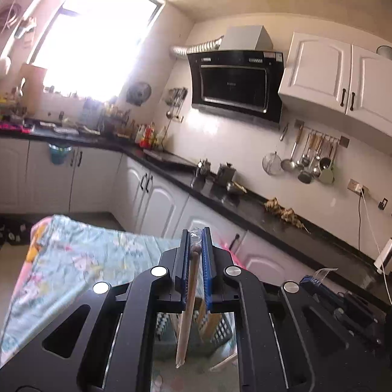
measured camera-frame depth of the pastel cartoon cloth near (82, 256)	46cm
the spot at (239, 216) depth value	84cm
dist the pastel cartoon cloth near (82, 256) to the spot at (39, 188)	104cm
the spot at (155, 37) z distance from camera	158cm
